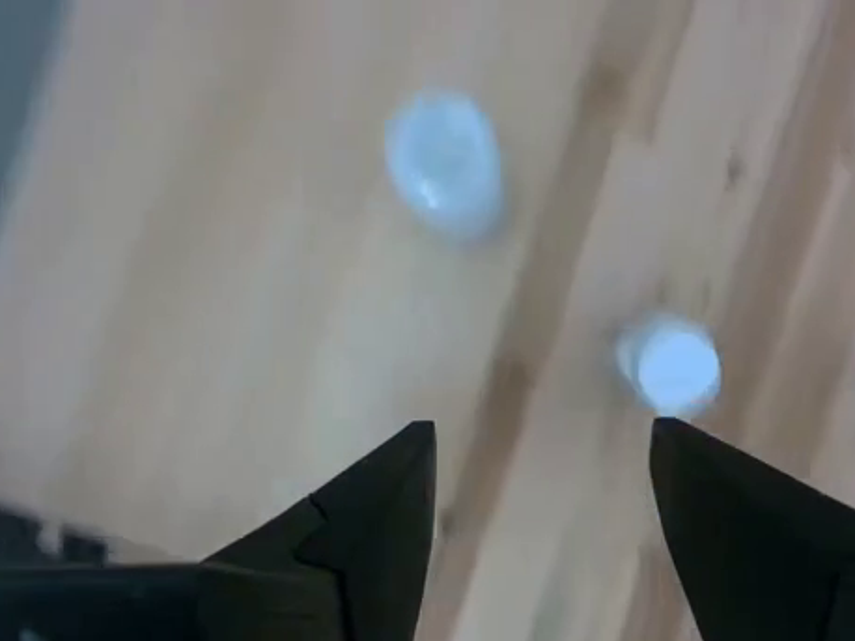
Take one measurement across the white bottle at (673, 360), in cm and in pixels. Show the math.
Real size ≈ 4.4 cm
Opposite edges: (638, 396), (704, 330)
Apparent size = √((704 − 638)² + (396 − 330)²) = 93 px
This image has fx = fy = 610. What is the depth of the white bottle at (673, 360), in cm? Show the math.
Distance = focal length × real size / apparent size = 610 × 4.4 / 93 = 28.9 cm
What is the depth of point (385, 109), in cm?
22.4
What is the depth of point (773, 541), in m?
0.068
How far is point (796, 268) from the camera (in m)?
0.364
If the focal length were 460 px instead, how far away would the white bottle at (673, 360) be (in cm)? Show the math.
Distance = focal length × real size / apparent size = 460 × 4.4 / 93 = 21.8 cm
